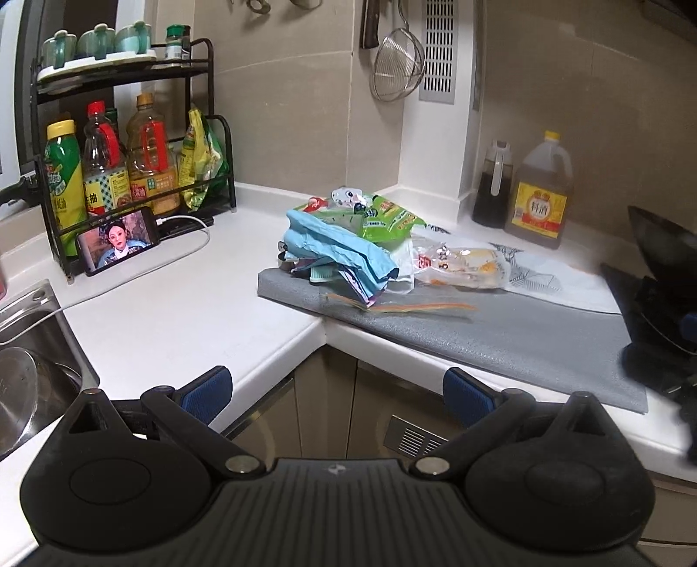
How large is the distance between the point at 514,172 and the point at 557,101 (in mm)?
233

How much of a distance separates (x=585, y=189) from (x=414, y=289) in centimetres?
59.8

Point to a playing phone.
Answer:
(117, 247)

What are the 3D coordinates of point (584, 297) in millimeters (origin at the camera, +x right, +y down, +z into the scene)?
(390, 9, 409)

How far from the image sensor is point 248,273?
1.526ft

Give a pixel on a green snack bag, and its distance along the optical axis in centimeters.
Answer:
(383,220), 43.1 centimeters

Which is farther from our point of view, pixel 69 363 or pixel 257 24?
pixel 257 24

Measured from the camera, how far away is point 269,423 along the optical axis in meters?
0.365

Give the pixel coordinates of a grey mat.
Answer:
[500,332]

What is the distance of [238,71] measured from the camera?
558 millimetres

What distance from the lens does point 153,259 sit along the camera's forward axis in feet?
1.640

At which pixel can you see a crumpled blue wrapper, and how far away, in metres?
(335,248), 0.348 metres

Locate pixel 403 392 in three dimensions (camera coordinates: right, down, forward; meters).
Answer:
(0.080, 0.126, 0.388)

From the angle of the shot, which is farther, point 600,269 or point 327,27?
point 600,269

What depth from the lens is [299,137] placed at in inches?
22.16

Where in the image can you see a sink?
[32,346]

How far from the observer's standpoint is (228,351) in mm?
324

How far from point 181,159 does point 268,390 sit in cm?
56.8

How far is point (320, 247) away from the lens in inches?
13.98

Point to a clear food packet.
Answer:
(462, 266)

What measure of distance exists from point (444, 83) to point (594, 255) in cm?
53.6

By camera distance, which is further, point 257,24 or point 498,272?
point 257,24

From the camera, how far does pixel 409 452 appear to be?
0.440 m
